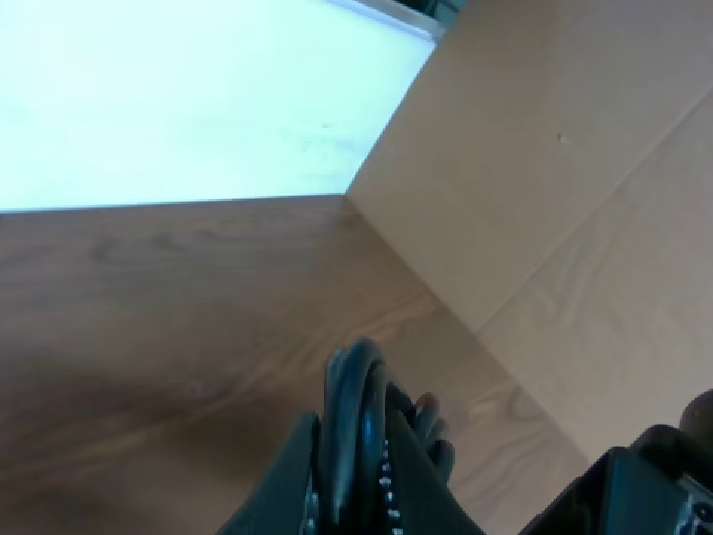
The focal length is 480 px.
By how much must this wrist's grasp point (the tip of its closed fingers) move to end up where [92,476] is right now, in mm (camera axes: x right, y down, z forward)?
(-234, 152, 330)

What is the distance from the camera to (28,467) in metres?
0.41

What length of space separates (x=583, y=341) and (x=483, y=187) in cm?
31.4

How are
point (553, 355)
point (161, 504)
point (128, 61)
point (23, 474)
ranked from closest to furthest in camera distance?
point (23, 474), point (161, 504), point (128, 61), point (553, 355)

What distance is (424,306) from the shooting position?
90.2cm

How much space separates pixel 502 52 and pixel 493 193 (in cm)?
23.9

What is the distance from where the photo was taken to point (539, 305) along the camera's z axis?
2.773 feet

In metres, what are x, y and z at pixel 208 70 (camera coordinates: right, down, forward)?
(-0.192, -0.256, 0.624)

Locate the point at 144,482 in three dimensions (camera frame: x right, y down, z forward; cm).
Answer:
(-19.7, 19.9, 44.4)

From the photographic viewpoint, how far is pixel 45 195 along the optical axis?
60.0 cm

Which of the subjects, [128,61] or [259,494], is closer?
[259,494]

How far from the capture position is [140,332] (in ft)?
1.83

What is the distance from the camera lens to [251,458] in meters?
0.52

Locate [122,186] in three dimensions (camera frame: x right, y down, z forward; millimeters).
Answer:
(-325, -112, 665)

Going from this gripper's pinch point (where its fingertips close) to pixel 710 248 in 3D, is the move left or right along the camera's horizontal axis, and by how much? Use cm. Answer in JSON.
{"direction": "right", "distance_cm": 50.4}

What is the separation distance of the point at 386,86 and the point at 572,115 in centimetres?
32.3

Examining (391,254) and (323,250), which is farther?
(391,254)

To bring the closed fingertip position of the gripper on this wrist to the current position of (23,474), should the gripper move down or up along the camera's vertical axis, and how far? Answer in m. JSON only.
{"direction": "down", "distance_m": 0.141}

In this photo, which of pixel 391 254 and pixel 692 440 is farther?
pixel 391 254

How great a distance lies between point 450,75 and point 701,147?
42.1 centimetres

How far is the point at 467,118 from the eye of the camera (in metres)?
0.88

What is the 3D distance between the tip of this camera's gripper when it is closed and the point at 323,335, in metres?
0.62

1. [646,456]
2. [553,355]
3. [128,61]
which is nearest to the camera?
[646,456]

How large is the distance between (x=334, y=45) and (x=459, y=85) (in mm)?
265

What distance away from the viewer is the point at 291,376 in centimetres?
62.2

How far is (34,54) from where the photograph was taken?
0.48 m

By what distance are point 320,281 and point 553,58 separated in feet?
1.71
